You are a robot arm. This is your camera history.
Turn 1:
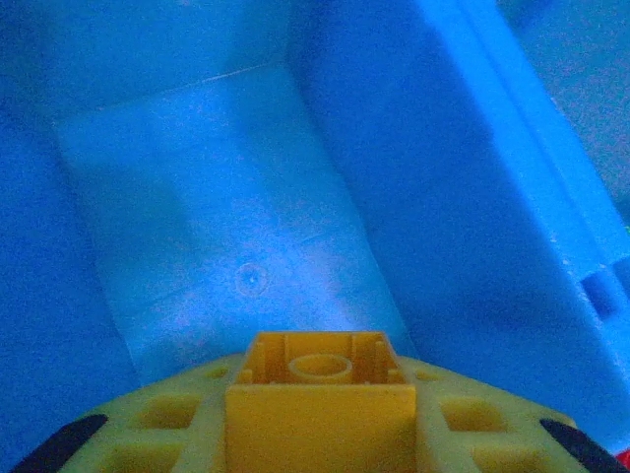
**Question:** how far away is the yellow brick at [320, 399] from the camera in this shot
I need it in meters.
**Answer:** 0.064

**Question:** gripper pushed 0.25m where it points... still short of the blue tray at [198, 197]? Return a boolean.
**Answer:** False

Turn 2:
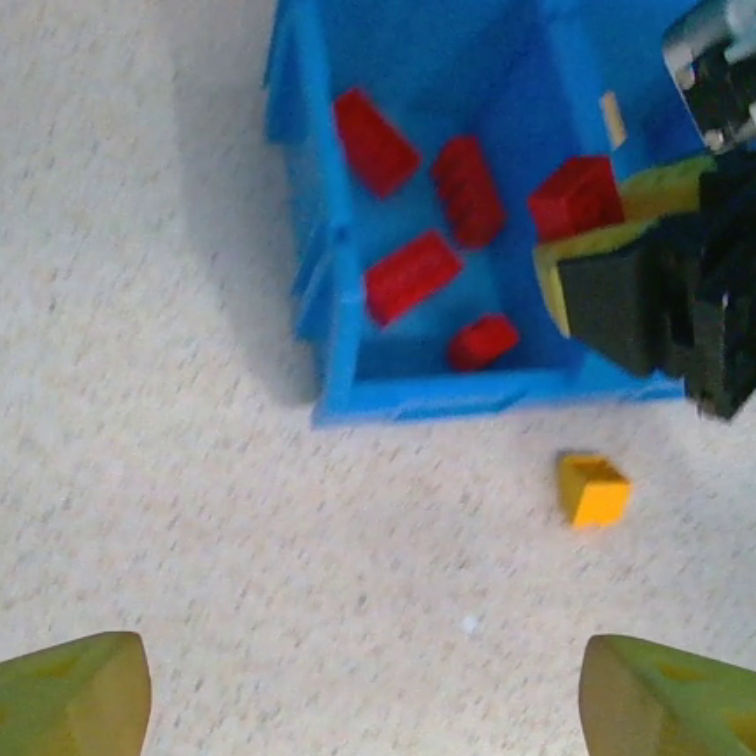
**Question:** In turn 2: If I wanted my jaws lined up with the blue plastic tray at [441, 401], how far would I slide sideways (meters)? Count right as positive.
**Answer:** +0.040

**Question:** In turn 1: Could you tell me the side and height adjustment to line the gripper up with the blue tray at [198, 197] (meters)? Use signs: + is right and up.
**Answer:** [-0.061, +0.003]

